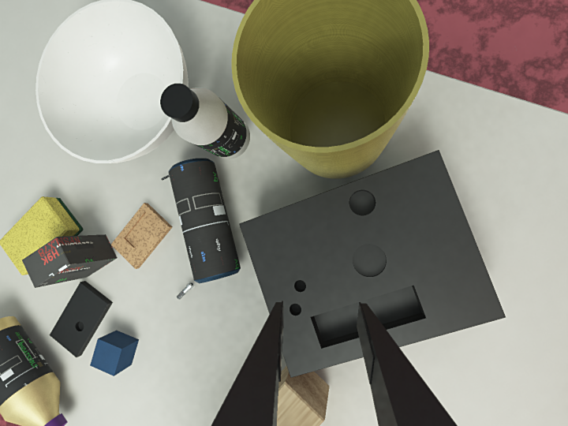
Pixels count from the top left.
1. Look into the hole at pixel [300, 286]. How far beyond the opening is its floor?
13 mm
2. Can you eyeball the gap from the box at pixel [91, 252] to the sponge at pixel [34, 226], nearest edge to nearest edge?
16 mm
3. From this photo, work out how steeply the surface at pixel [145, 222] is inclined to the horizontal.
1°
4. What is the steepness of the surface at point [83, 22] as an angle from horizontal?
78°
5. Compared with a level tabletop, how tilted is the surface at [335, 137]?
0°
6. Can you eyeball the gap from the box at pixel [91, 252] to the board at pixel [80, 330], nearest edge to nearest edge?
6 mm
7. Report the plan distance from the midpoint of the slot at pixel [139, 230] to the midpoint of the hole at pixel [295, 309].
219 mm
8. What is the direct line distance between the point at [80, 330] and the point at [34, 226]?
145 mm
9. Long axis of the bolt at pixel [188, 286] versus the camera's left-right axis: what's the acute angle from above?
44°
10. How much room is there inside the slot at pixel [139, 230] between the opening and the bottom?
3 mm
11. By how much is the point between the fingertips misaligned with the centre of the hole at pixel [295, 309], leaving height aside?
62 mm
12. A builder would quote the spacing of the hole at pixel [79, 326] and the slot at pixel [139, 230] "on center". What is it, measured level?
149 mm
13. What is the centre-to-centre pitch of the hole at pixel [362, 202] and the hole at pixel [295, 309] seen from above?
120 mm
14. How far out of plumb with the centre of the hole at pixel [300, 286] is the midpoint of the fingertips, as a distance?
44 mm
